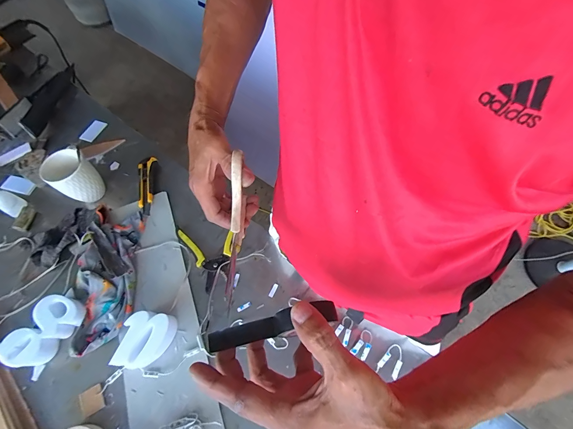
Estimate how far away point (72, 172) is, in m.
0.574
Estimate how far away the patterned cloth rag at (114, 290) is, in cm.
54.2
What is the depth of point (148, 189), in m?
0.635
